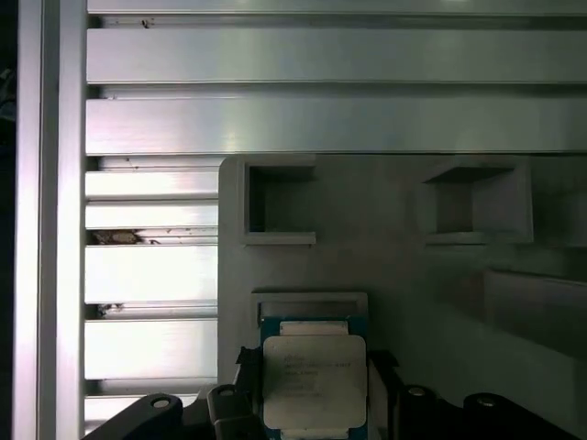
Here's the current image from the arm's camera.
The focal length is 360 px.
1. I'd like to know the distance between the cpu near (x=313, y=389) and the grey fixture plate near (x=395, y=275). Tell me briefly.
7.6 centimeters
2. Which of the grey fixture plate near (x=395, y=275) and the cpu near (x=313, y=389) is at the front, depth-wise? Answer in a sentence.
Pretty sure it's the cpu.
3. Pixel (x=376, y=194) from the shallow square nest near (x=309, y=305), distance? Tell me briefly.
About 6.8 centimeters.
4. Calculate the distance from pixel (x=85, y=51) to pixel (x=199, y=374). Tell me briefly.
Estimated: 18.6 centimeters.
5. How much distance separates the camera from the shallow square nest near (x=309, y=305)? Tell me briefly.
Approximately 17.8 centimeters.
6. What's the depth of pixel (x=164, y=187) in this frame? Tell me briefly.
About 19.6 centimeters.
